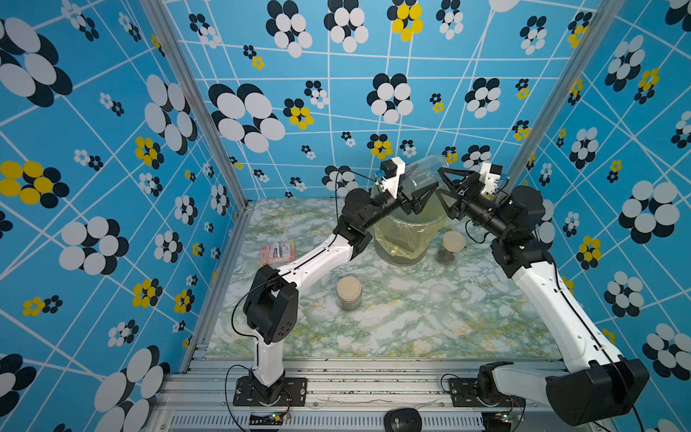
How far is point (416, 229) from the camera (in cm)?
79.2
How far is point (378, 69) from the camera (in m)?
0.842
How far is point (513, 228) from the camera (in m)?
0.528
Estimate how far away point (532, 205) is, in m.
0.492
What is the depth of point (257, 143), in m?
1.032
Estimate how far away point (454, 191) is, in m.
0.569
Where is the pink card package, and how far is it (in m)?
(279, 252), 1.030 m
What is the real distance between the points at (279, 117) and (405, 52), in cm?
46.8
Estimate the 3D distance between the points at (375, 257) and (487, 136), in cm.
62.9
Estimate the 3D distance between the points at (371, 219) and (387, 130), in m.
0.503
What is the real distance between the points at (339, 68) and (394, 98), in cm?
20.9
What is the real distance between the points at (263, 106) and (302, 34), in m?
0.264
